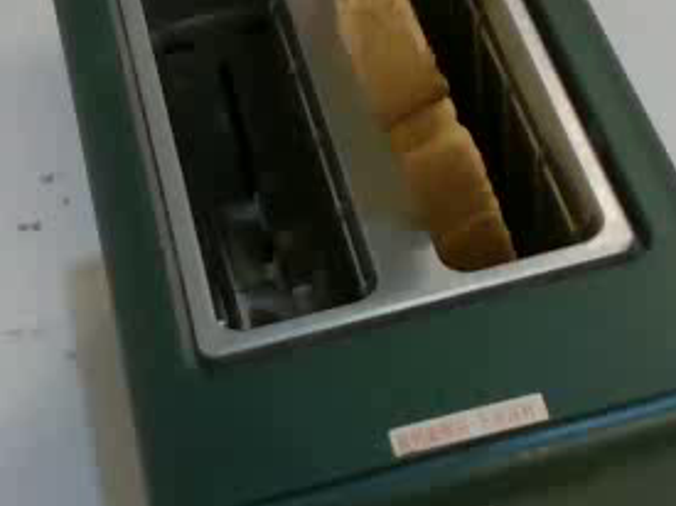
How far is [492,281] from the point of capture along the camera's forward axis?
0.306 metres

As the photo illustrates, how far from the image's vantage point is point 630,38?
23.09 inches

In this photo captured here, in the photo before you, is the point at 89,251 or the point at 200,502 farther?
the point at 89,251

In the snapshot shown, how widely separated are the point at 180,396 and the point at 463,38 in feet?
0.472

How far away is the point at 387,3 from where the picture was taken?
0.293 m

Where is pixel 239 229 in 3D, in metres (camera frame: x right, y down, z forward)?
(-0.030, -0.007, 0.447)

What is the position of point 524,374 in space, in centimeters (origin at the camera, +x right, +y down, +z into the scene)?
(3.7, 2.4, 29.2)

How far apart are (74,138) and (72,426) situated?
0.454 ft

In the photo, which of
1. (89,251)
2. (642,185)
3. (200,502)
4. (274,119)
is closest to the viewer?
(200,502)

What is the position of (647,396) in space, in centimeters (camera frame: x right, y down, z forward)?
(6.0, 2.8, 28.6)

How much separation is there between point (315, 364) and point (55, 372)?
24.0 cm

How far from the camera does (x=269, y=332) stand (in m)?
0.306

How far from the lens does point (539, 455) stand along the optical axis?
11.12 inches

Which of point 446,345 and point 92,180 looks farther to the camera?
point 92,180

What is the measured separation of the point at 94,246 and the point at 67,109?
77mm

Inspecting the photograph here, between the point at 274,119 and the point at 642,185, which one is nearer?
the point at 642,185

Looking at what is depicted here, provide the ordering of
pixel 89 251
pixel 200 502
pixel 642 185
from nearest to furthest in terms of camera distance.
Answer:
pixel 200 502
pixel 642 185
pixel 89 251

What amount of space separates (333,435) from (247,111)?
0.152 metres

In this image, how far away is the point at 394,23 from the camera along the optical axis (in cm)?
29.3

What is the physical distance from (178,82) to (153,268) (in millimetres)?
101

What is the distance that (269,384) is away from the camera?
299 mm

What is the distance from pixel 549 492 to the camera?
28.7 centimetres

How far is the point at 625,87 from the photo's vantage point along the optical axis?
1.122 ft
